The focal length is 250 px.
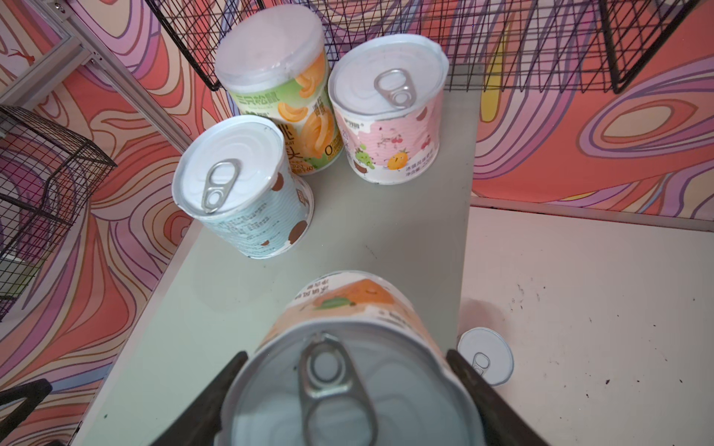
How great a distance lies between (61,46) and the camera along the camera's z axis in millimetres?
465

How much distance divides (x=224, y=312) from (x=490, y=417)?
0.554ft

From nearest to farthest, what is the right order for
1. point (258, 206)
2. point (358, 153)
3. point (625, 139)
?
point (258, 206)
point (358, 153)
point (625, 139)

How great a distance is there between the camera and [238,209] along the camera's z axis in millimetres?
139

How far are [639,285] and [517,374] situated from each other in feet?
0.824

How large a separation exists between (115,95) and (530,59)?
2.642 ft

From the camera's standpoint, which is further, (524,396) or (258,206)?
(524,396)

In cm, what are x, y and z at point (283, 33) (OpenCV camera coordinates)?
(-3.7, -11.2, 15.9)

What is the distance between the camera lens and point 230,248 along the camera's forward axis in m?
0.203

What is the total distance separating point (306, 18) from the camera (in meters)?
0.162

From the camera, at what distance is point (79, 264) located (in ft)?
1.807

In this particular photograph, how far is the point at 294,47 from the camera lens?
0.149m

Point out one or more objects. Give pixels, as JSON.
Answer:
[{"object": "orange can", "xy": [339, 305]}]

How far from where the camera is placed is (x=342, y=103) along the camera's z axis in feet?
0.521

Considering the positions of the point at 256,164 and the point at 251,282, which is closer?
the point at 256,164

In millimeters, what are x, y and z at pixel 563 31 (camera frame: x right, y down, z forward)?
(270, -218, 305)

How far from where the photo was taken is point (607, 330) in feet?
1.311

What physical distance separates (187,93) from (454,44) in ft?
1.840
